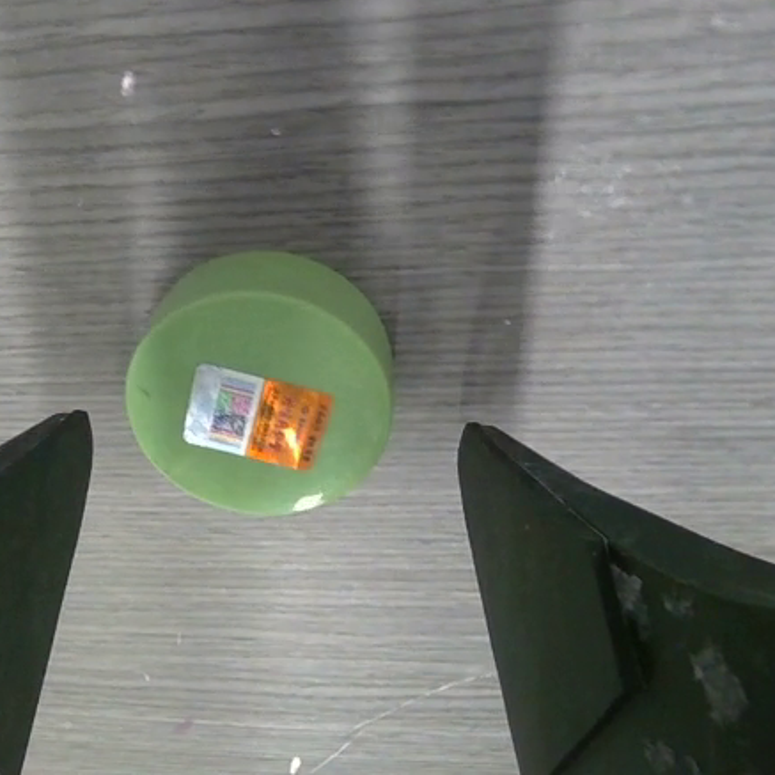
how wide would u say the green cap is
Measure in inches. Format: JSON
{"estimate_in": 1.9}

Give me the range from the camera to the green cap. Measure in inches. Format: JSON
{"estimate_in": 5.3}

